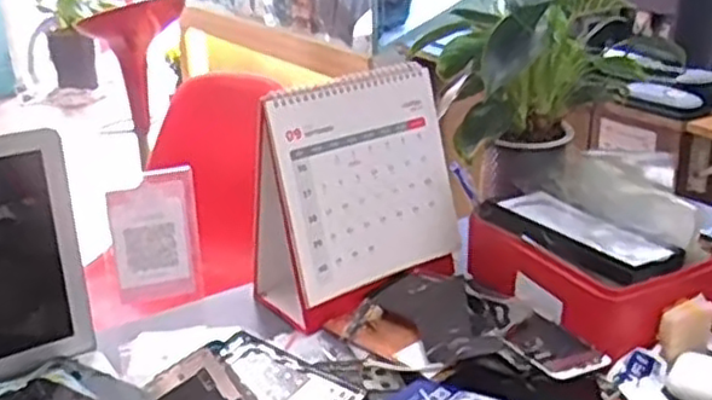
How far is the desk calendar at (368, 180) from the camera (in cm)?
81.8
